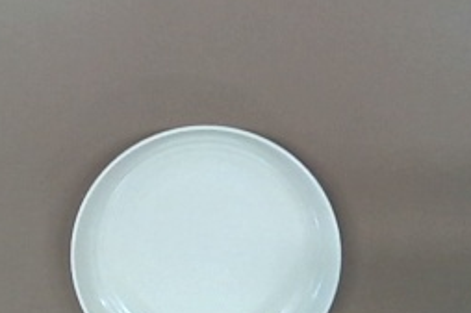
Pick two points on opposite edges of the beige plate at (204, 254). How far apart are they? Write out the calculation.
True size ≈ 20.0 cm
Edges: (69, 256), (342, 256)
Size in the image = 342 − 69 = 273 px
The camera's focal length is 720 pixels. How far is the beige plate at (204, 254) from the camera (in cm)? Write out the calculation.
Distance = focal length × true size ÷ size in the image = 720 × 20.0 ÷ 273 = 52.7 cm
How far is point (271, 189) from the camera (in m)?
0.534
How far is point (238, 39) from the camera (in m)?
0.529
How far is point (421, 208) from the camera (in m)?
0.541
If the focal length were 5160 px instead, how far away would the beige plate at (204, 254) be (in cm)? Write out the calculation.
Distance = focal length × true size ÷ size in the image = 5160 × 20.0 ÷ 273 = 378.0 cm
